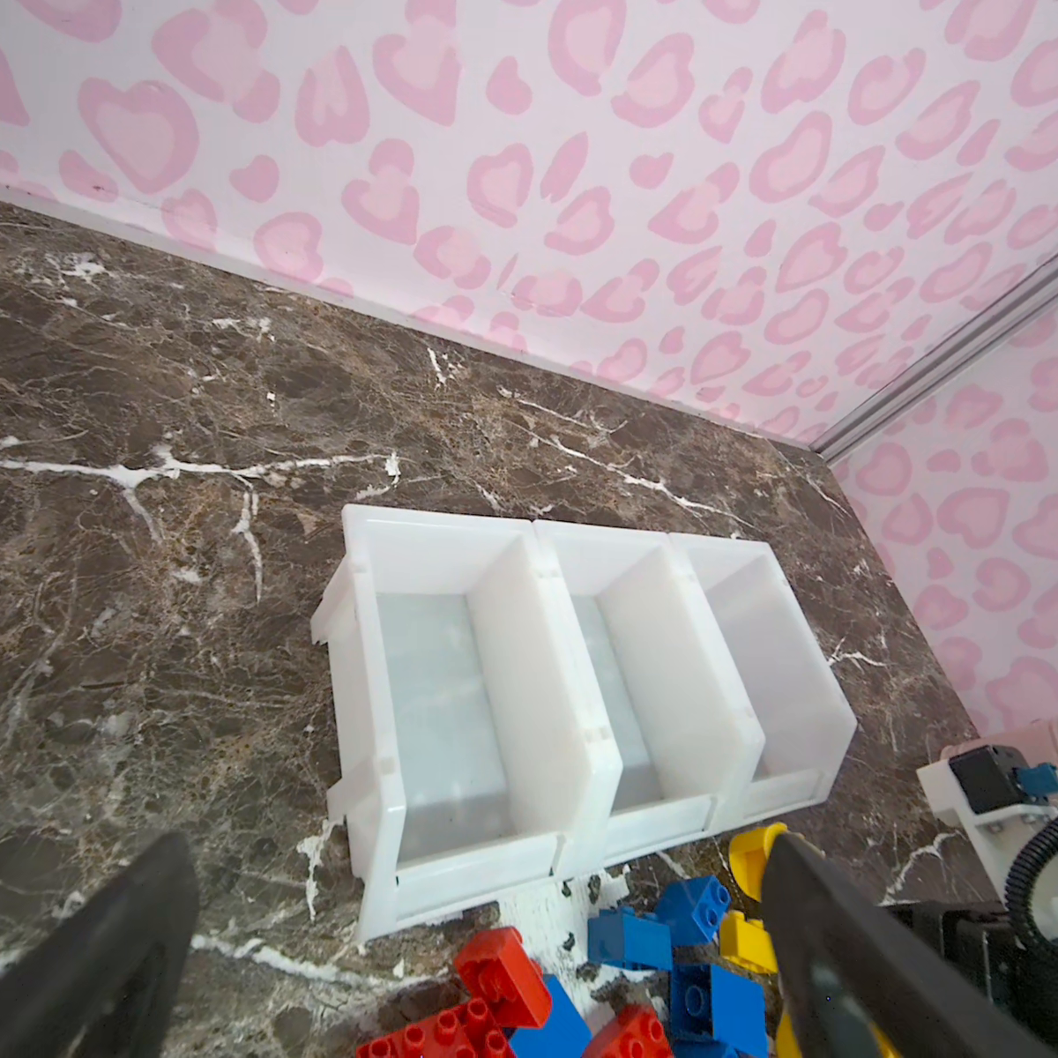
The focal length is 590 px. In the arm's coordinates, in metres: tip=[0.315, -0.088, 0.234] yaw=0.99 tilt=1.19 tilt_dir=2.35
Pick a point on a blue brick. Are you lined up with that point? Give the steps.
Blue brick: at (716, 1001)
Spot straight below the gripper: (223, 967)
Gap right in the picture ≈ 0.248 m
Gap up in the picture ≈ -0.010 m
Picture right, in the arm's axes = (cos(yaw), sin(yaw)) = (cos(0.99), sin(0.99)) = (0.549, 0.836)
Picture up, in the arm's axes = (-sin(yaw), cos(yaw)) = (-0.836, 0.549)
Move = gap right · picture right + gap up · picture up = 0.248 · (0.549, 0.836) + (-0.010) · (-0.836, 0.549) = (0.145, 0.202) m
Goal = tip + move = (0.315, -0.088) + (0.145, 0.202) = (0.460, 0.114) m
Distance to move = √(0.145² + 0.202²) = 0.249 m
Lined up (within 0.02 m)? 0.249 ≥ 0.02, so no
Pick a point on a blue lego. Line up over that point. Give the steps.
Blue lego: at (628, 938)
Spot straight below the gripper: (223, 967)
Gap right in the picture ≈ 0.196 m
Gap up in the picture ≈ 0.015 m
Picture right, in the arm's axes = (cos(yaw), sin(yaw)) = (cos(0.99), sin(0.99)) = (0.549, 0.836)
Picture up, in the arm's axes = (-sin(yaw), cos(yaw)) = (-0.836, 0.549)
Move = gap right · picture right + gap up · picture up = 0.196 · (0.549, 0.836) + 0.015 · (-0.836, 0.549) = (0.095, 0.172) m
Goal = tip + move = (0.315, -0.088) + (0.095, 0.172) = (0.410, 0.084) m
Distance to move = √(0.095² + 0.172²) = 0.196 m
Already lined up (within 0.02 m)? 0.196 ≥ 0.02, so no
